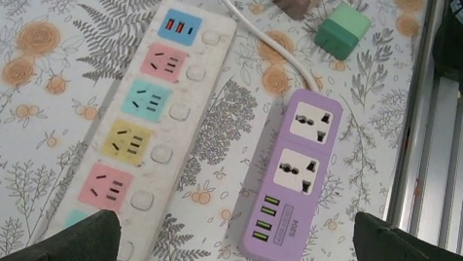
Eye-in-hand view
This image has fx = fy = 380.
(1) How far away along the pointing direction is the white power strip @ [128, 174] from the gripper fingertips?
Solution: 11.4 centimetres
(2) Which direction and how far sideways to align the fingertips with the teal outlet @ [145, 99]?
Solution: left: 7.8 centimetres
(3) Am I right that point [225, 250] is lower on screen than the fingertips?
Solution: yes
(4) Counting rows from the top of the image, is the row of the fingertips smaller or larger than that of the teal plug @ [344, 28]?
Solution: larger
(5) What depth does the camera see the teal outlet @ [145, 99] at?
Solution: 33.1 centimetres
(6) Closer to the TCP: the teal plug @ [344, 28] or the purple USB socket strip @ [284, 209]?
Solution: the purple USB socket strip
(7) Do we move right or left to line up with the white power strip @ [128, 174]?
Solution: left
